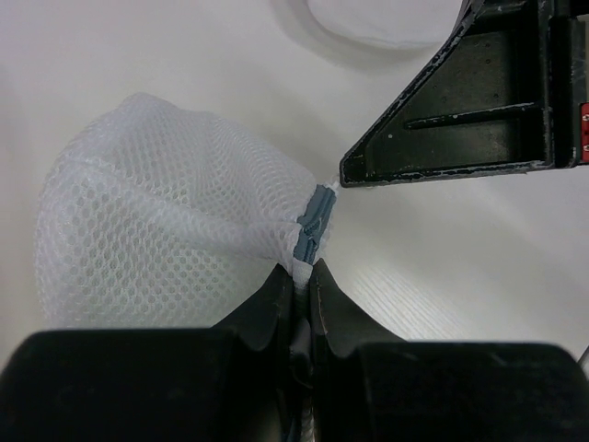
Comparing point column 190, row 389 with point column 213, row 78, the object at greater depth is point column 213, row 78.
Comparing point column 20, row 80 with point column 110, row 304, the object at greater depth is point column 20, row 80.
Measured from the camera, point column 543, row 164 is 13 cm away.
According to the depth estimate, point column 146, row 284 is 14 cm from the camera.
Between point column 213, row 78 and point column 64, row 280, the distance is 28 cm.
